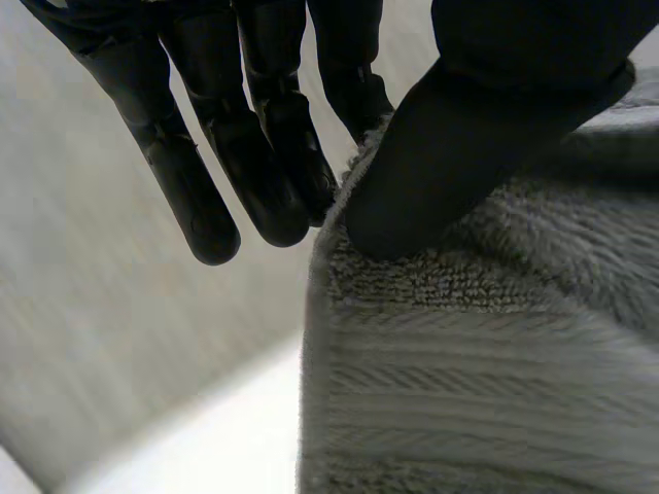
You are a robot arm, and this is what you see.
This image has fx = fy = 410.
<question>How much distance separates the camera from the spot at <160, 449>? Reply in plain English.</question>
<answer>The camera sees the spot at <160, 449> at a depth of 47.0cm.</answer>
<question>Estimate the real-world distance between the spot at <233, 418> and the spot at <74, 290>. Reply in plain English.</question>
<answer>A string stretched from the spot at <233, 418> to the spot at <74, 290> would measure 25.3cm.</answer>
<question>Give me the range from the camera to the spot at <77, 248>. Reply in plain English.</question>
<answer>The estimated depth of the spot at <77, 248> from the camera is 48.9cm.</answer>
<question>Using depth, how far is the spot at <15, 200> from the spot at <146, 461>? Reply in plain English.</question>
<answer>The distance from the spot at <15, 200> to the spot at <146, 461> is 34.0cm.</answer>
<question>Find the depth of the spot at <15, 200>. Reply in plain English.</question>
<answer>The depth of the spot at <15, 200> is 47.0cm.</answer>
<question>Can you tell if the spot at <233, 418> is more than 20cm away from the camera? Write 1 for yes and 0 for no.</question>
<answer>1</answer>
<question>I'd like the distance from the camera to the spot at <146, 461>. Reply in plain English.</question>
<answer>The depth at the spot at <146, 461> is 45.8cm.</answer>
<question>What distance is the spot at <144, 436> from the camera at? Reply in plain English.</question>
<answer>From the look of it, the spot at <144, 436> is 52.1cm from the camera.</answer>
